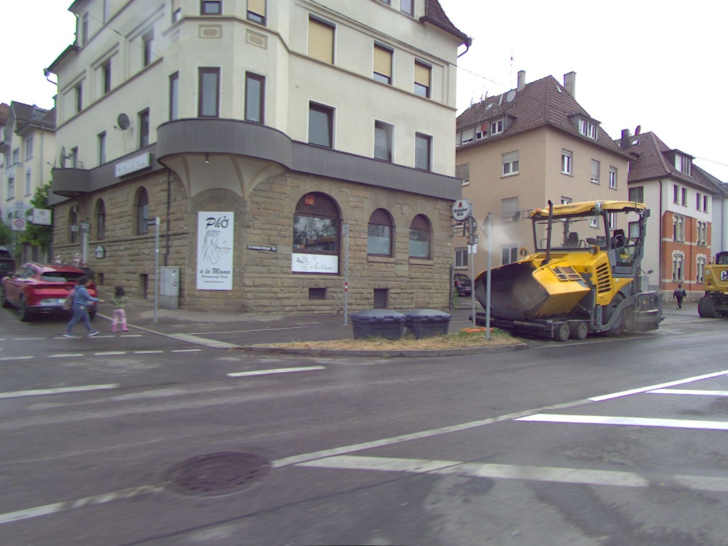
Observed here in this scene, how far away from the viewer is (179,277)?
1542cm

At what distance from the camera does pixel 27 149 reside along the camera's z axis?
4054cm

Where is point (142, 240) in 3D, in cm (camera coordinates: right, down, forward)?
(-876, -123, 1757)

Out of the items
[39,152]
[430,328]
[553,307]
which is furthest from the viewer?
[39,152]

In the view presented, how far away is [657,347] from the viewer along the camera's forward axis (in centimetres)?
1010

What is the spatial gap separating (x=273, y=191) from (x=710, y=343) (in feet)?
43.8

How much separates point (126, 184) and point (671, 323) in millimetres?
21725

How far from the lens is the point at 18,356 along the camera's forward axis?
23.8 feet

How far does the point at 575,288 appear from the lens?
1194cm

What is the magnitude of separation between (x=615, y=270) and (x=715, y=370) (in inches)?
233

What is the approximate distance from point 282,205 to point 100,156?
11.5 metres

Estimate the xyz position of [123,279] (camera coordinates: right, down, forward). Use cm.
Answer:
(-995, 24, 1844)

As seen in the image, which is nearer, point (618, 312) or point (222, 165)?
point (618, 312)

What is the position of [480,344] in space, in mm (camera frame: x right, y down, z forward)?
(2453, 1446, 9443)

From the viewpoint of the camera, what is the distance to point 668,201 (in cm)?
3693

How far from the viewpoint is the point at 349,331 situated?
11.7 meters

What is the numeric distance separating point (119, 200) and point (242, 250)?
302 inches

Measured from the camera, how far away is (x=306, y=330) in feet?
38.9

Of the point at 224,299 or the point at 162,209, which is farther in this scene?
the point at 162,209

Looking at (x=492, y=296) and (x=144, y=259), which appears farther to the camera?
(x=144, y=259)

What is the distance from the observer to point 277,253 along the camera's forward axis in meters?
16.0

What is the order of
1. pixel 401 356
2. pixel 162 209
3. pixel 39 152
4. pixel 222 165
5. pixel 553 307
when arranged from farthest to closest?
pixel 39 152 → pixel 162 209 → pixel 222 165 → pixel 553 307 → pixel 401 356

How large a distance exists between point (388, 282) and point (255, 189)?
6701 mm
